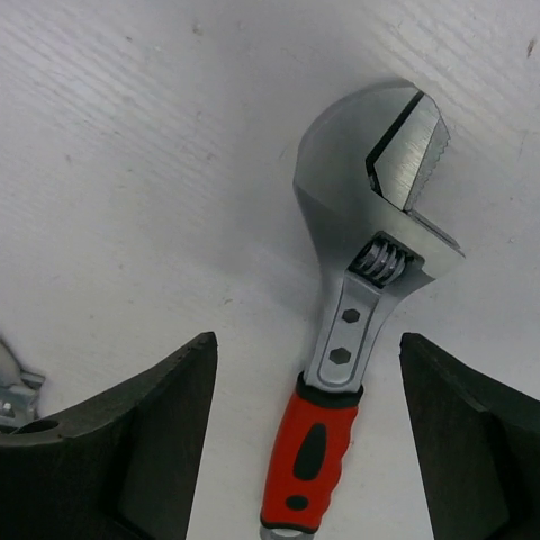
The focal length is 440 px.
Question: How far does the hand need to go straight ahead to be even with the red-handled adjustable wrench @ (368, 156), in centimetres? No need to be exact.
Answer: Approximately 4 centimetres

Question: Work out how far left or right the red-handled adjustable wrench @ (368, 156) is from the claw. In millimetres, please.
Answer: Right: 20 millimetres

